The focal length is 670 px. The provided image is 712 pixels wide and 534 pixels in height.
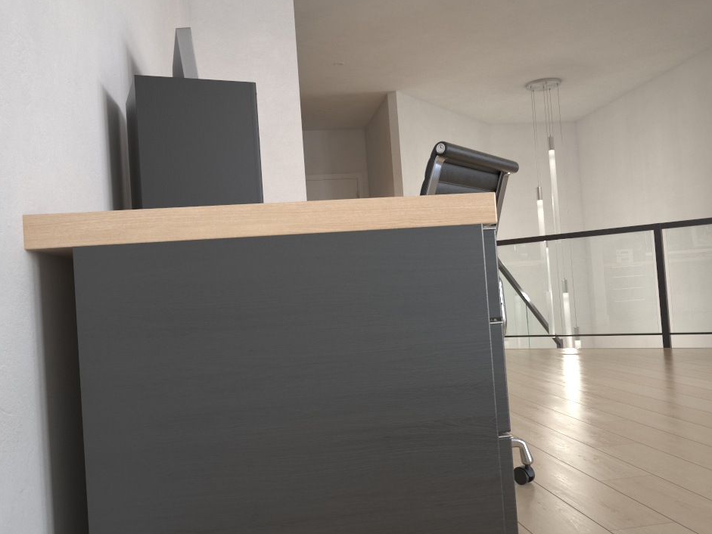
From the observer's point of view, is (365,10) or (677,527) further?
(365,10)

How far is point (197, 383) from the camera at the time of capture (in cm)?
83

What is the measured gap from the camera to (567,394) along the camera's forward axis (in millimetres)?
3568

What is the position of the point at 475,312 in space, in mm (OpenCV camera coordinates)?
(158, 60, 886)

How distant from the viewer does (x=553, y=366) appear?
4723mm

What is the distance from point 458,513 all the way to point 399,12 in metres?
4.77

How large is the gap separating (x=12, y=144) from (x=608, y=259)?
548 centimetres

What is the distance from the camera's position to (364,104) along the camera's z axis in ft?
24.7

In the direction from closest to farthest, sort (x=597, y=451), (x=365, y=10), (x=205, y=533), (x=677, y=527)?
(x=205, y=533) < (x=677, y=527) < (x=597, y=451) < (x=365, y=10)

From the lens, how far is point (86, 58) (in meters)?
1.20

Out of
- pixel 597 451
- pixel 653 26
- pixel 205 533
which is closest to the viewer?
pixel 205 533

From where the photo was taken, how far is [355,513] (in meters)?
0.85

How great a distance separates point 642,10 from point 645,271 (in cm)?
209

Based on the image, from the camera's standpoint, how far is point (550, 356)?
5.32 metres

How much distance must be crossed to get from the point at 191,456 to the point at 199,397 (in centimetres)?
7

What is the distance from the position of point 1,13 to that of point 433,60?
5767 millimetres

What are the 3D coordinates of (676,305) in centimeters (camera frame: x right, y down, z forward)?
(255, 30, 534)

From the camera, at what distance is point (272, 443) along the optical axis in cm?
84

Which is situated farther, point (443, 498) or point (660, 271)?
point (660, 271)

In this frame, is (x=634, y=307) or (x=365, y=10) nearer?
(x=365, y=10)

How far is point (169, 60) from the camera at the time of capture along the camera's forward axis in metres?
2.60

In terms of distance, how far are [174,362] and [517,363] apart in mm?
4486

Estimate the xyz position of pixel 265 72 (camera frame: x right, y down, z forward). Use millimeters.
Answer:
(-525, -1125, 3884)
